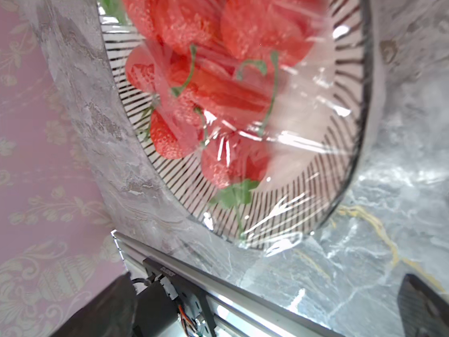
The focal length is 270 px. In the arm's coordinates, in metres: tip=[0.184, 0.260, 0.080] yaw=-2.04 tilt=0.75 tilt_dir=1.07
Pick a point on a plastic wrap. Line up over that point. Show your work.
Plastic wrap: at (242, 72)
Where the gripper would land: (357, 195)
Offset right in the picture ≈ -0.046 m
Offset up in the picture ≈ 0.060 m
Picture right, in the arm's axes = (cos(yaw), sin(yaw)) = (cos(-2.04), sin(-2.04)) = (-0.452, -0.892)
Picture up, in the arm's axes = (-sin(yaw), cos(yaw)) = (0.892, -0.452)
Move = offset right · picture right + offset up · picture up = -0.046 · (-0.452, -0.892) + 0.060 · (0.892, -0.452) = (0.074, 0.014) m
Goal = tip + move = (0.184, 0.260) + (0.074, 0.014) = (0.258, 0.274) m
Length of the move = √(0.074² + 0.014²) = 0.075 m
Lined up before moving (within 0.02 m)? 0.075 ≥ 0.02, so no
